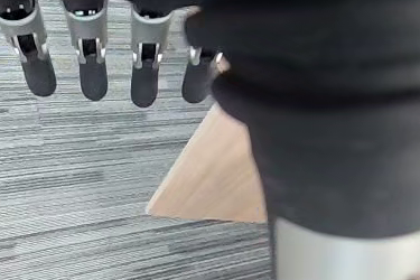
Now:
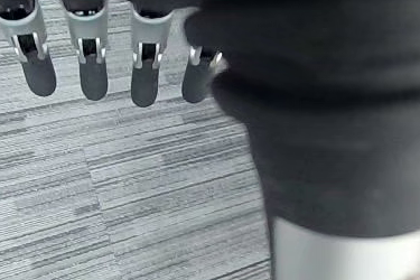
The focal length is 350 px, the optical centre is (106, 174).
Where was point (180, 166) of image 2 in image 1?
out of view
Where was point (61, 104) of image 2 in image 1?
[49, 233]
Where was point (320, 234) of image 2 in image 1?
on the gripper
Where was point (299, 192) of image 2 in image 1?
on the gripper
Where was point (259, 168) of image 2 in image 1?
on the gripper
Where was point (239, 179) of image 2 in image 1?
out of view
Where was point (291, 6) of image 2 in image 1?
on the gripper
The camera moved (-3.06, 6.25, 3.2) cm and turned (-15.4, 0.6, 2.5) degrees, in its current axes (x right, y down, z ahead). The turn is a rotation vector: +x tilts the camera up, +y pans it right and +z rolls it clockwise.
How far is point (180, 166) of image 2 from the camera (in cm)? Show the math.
Match in image 1: out of view, so can't triangulate
Depth ≈ 63.3 cm
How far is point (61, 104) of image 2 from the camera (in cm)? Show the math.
Match in image 1: (49, 233)
Lens distortion: small
Corrected for the turn = (49, 233) rotated by (15.4, -0.6, -2.5) degrees = (46, 141)
Disparity in y = 141 − 104 = 37 px
Pixels from centre = 141 − 174 = -33 px
Depth = (focal length × move down − pixels from centre × move ahead) ÷ disparity = (350 × 6.25 − (-33) × 3.2) ÷ 37 = (2187.5 − (-105.6)) ÷ 37 = 2293.1 ÷ 37 = 62.0 cm
